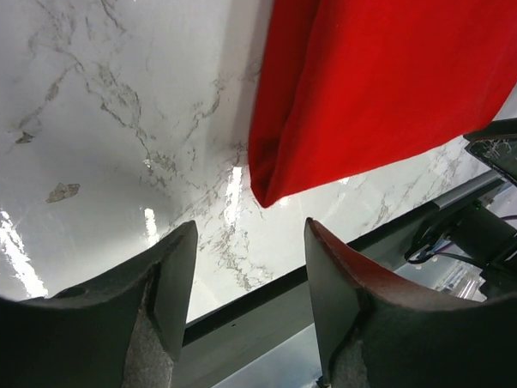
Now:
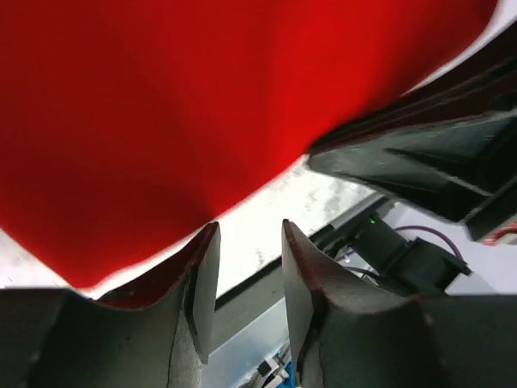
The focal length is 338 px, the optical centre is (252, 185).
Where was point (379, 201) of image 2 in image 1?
[483, 188]
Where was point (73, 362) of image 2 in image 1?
on the gripper
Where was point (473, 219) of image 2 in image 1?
out of view
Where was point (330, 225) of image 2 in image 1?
[435, 204]
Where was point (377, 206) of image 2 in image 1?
[480, 193]
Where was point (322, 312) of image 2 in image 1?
on the gripper
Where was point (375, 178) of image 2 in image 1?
moved
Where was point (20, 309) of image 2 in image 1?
on the gripper
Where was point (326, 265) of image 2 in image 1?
on the gripper
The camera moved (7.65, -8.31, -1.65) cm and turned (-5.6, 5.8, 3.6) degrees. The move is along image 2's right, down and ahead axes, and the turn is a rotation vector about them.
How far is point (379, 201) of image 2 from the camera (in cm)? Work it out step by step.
In image 1: (483, 188)
Lens distortion: small
With the camera's turn undone = (483, 188) rotated by (5.6, -5.8, -3.6) degrees = (436, 143)
Parallax in y = 143 - 201 = -58 px
Pixels from centre = 143 - 185 = -42 px
Depth = (focal length · move down - pixels from centre · move ahead) / parallax = (338 · (-8.31) - (-42) · (-1.65)) / (-58) = (-2808.78 - 69.3) / (-58) = -2878.08 / (-58) = 49.6 cm
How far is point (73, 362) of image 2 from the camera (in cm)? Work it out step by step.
In image 1: it moves with the camera, so can't triangulate
Depth ≈ 3.7 cm
